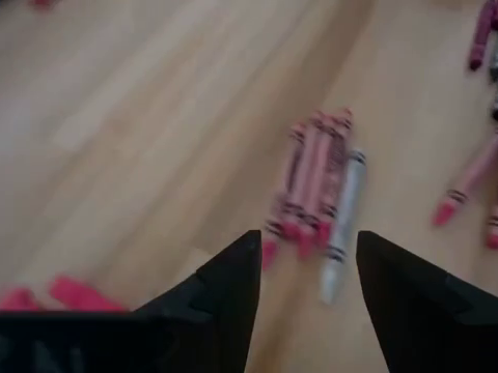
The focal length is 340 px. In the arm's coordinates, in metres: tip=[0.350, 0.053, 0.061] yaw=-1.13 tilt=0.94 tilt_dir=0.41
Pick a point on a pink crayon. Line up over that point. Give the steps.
Pink crayon: pixel (455, 197)
Spot straight below the gripper: (297, 301)
Offset right in the image ≈ 0.089 m
Offset up in the image ≈ 0.054 m
Image right, in the arm's axes = (cos(yaw), sin(yaw)) = (cos(-1.13), sin(-1.13)) = (0.427, -0.904)
Image up, in the arm's axes = (-sin(yaw), cos(yaw)) = (0.904, 0.427)
Move = offset right * image right + offset up * image up = 0.089 * (0.427, -0.904) + 0.054 * (0.904, 0.427) = (0.087, -0.057) m
New position = tip + move = (0.350, 0.053) + (0.087, -0.057) = (0.437, -0.004) m
Distance to move = sqrt(0.087^2 + (-0.057)^2) = 0.104 m
Lined up before moving (within 0.02 m)? 0.104 >= 0.02, so no
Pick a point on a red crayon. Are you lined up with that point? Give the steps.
Red crayon: pixel (482, 31)
Spot straight below the gripper: (297, 301)
Offset right in the image ≈ 0.147 m
Offset up in the image ≈ 0.199 m
Image right, in the arm's axes = (cos(yaw), sin(yaw)) = (cos(-1.13), sin(-1.13)) = (0.427, -0.904)
Image up, in the arm's axes = (-sin(yaw), cos(yaw)) = (0.904, 0.427)
Move = offset right * image right + offset up * image up = 0.147 * (0.427, -0.904) + 0.199 * (0.904, 0.427) = (0.243, -0.048) m
New position = tip + move = (0.350, 0.053) + (0.243, -0.048) = (0.593, 0.005) m
Distance to move = sqrt(0.243^2 + (-0.048)^2) = 0.248 m
Lined up (within 0.02 m)? 0.248 >= 0.02, so no
